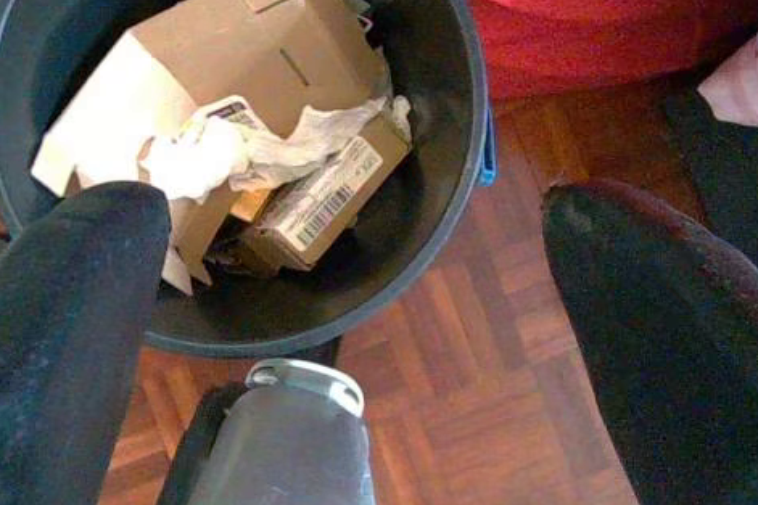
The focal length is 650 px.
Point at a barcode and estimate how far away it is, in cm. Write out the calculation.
Pixel: (333, 203)
Opposite edges: (300, 242), (348, 186)
Apparent size = √((348 - 300)² + (242 - 186)²) = 74 px
Physical size ≈ 5.6 cm
Depth = focal length × physical size / apparent size = 650 × 5.6 / 74 = 49.2 cm
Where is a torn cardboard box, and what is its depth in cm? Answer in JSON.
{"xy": [264, 45], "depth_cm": 46.6}
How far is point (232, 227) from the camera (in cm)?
53.6
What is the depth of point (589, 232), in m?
0.09
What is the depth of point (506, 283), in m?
0.65
